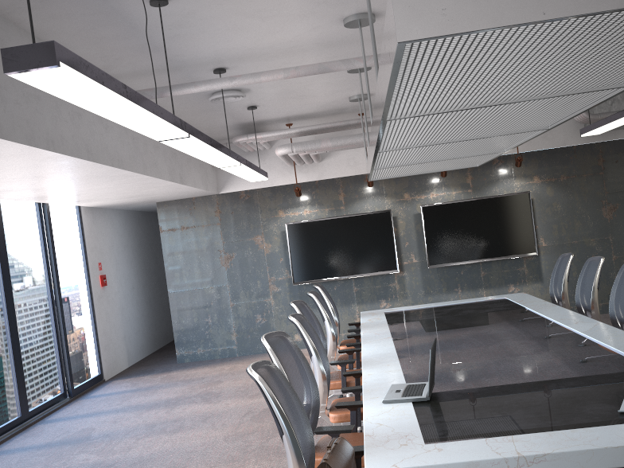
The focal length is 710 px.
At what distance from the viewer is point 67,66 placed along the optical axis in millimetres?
2643

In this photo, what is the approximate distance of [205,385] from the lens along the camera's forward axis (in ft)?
29.2

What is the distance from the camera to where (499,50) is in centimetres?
265

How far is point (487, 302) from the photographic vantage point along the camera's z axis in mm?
7761

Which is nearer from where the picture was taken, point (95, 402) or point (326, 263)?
point (95, 402)

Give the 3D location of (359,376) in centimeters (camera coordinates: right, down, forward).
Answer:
(36, 109, 536)

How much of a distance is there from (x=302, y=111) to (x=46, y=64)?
6.86 meters

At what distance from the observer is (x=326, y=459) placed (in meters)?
3.10

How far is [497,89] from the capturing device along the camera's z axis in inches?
137

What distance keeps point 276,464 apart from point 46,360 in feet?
14.5

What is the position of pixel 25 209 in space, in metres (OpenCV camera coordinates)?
(-3.52, -0.30, 8.62)

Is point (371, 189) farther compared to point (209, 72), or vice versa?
point (371, 189)

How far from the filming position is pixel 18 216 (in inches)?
332

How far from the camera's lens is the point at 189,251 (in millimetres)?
10942

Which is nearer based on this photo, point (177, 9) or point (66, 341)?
point (177, 9)

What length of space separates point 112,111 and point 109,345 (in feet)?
25.3

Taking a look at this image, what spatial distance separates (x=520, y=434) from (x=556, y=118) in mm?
2676

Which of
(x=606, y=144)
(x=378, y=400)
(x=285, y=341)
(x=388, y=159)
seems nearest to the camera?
(x=378, y=400)

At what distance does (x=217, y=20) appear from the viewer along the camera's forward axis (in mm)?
5128

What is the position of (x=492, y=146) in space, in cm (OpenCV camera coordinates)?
(166, -80, 654)

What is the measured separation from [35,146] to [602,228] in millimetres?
8498

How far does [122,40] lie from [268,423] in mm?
3666

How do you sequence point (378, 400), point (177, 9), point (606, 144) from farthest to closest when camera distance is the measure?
point (606, 144) → point (177, 9) → point (378, 400)
